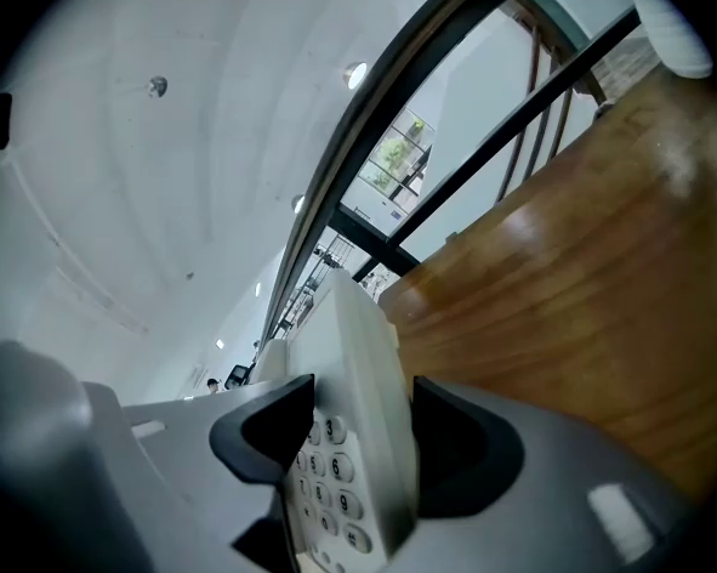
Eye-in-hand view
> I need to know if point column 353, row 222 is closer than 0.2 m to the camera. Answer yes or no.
No
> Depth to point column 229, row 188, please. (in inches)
149.4 in
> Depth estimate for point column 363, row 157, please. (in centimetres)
40.6 cm
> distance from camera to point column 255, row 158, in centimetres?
383.9 cm
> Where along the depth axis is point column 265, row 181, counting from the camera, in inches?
181.8 in
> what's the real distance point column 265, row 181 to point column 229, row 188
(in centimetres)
113.6 cm
